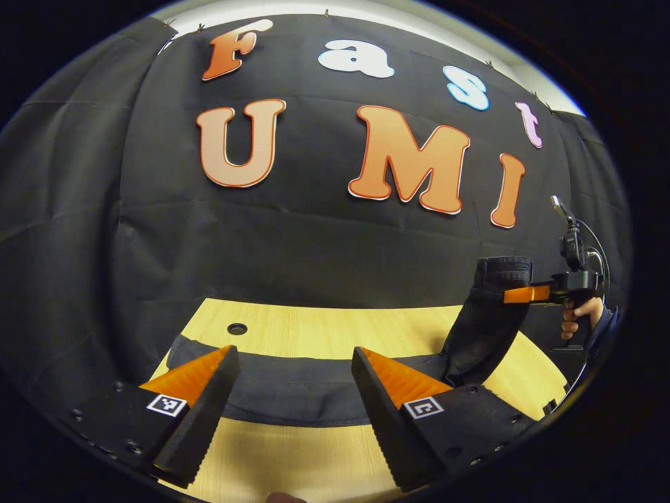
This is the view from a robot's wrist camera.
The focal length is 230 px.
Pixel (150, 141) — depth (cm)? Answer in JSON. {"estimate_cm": 44.7}
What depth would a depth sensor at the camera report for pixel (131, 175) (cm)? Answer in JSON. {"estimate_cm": 45.9}
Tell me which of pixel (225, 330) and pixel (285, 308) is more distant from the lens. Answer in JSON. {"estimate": "pixel (285, 308)"}
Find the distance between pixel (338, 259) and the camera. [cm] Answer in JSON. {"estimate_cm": 66.5}
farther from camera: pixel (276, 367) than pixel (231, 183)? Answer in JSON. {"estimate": false}
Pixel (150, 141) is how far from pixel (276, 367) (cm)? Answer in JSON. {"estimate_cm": 83.9}
